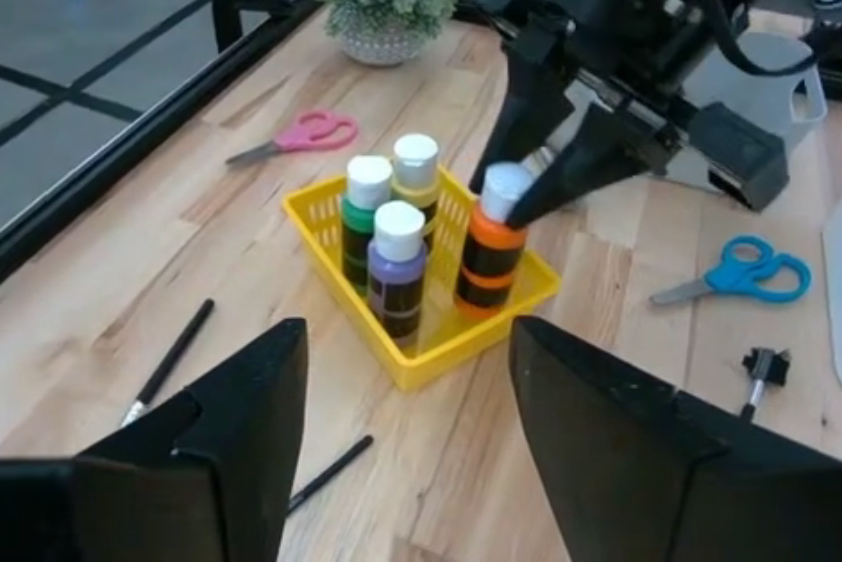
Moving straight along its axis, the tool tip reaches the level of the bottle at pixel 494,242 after 20 cm.
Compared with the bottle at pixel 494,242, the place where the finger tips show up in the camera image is lower.
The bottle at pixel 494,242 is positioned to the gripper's right.
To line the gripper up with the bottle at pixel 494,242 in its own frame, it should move 6 cm right and 5 cm down.
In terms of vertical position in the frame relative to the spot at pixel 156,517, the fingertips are further up.
